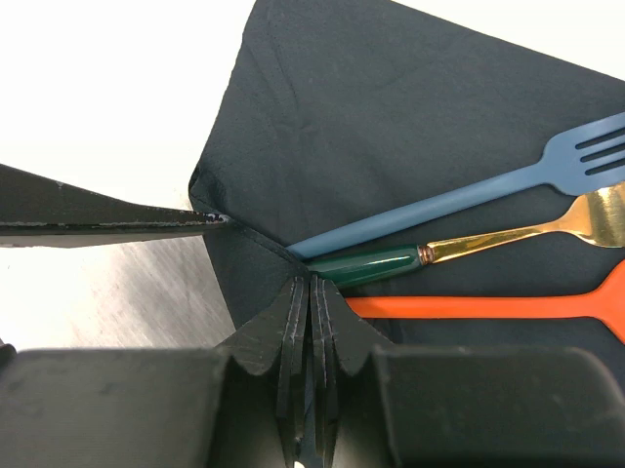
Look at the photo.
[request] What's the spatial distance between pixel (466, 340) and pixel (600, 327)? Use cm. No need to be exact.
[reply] 5
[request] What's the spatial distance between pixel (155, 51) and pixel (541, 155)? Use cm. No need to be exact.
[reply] 18
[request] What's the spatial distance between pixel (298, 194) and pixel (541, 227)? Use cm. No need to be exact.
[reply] 10
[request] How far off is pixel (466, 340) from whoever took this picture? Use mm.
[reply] 151
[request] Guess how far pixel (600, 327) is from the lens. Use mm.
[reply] 136
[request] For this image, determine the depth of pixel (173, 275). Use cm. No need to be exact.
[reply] 20
